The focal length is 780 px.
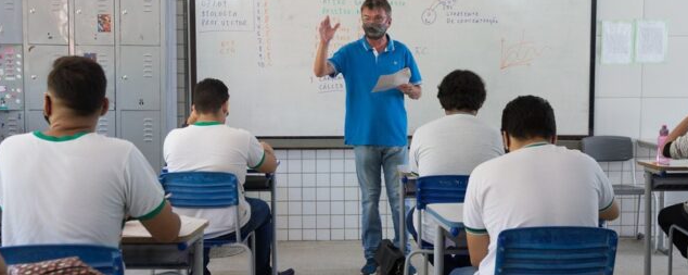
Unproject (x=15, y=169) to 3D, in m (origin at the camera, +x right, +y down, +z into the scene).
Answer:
(-0.94, 0.09, 2.28)

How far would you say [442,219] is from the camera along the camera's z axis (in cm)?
289

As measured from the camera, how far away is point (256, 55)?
5.81m

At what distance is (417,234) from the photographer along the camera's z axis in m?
3.85

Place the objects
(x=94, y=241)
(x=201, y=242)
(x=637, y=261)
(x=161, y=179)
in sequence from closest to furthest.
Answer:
(x=94, y=241), (x=201, y=242), (x=161, y=179), (x=637, y=261)

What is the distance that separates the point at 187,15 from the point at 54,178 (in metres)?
3.68

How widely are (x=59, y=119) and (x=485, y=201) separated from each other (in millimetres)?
1330

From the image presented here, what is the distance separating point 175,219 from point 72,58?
578 mm

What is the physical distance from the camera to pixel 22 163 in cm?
227

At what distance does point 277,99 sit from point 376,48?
49.6 inches

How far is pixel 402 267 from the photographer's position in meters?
3.73

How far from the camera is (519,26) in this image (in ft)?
19.1

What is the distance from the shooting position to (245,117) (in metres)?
5.88

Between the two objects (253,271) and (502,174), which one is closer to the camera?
(502,174)

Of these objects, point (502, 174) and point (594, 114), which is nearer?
point (502, 174)

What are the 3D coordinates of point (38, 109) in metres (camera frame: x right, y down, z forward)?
(-2.14, -0.20, 5.56)

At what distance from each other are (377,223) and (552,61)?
202cm

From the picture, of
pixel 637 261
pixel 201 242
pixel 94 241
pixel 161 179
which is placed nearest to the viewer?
pixel 94 241

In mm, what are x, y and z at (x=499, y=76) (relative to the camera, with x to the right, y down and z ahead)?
(1178, -460, 5863)

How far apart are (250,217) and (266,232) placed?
0.45 meters

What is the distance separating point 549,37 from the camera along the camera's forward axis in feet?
19.2

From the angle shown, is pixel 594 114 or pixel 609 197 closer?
pixel 609 197

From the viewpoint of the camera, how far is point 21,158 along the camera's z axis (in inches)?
89.8
